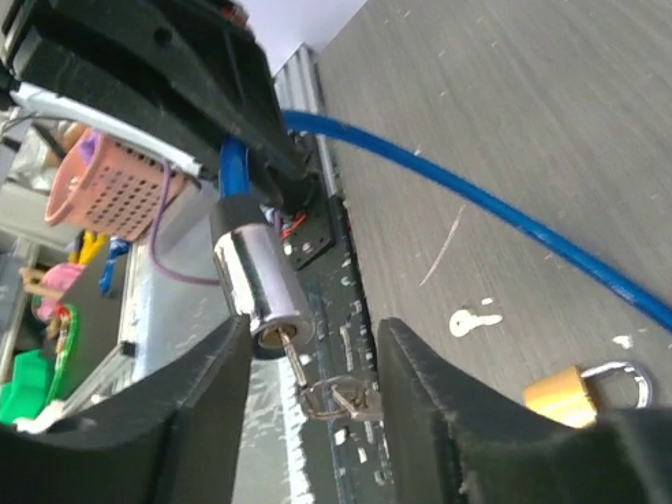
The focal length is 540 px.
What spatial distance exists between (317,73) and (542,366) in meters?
0.565

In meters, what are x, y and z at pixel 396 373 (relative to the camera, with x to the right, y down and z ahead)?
(0.012, 0.024, 0.107)

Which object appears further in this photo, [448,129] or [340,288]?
[340,288]

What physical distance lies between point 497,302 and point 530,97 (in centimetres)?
18.2

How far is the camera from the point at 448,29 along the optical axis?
0.583 m

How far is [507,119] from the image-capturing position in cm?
47.2

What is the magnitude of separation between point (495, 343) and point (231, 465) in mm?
322

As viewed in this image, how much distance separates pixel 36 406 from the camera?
1258 millimetres

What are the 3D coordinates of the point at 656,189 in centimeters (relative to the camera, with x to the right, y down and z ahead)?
(20.9, -4.1, 35.3)

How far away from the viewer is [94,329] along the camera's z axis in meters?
1.170

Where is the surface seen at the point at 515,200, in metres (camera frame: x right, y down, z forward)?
(0.144, -0.041, 0.435)

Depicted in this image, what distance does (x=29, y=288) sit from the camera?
3.278 metres

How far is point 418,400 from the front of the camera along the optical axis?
0.087 m

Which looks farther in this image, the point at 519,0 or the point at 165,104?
the point at 519,0

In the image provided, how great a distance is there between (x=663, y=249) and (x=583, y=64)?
17.6 cm

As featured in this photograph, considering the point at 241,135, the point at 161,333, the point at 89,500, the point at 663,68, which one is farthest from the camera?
the point at 161,333

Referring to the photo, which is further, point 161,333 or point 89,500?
point 161,333

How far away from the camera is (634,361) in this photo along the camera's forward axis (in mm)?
325

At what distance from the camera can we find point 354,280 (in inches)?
21.63

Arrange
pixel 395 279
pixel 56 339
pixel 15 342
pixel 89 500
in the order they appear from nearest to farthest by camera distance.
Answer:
pixel 89 500 → pixel 395 279 → pixel 56 339 → pixel 15 342

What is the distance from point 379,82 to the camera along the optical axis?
648 millimetres

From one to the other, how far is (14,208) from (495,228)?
171.72 inches

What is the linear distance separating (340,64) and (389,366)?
68.2cm
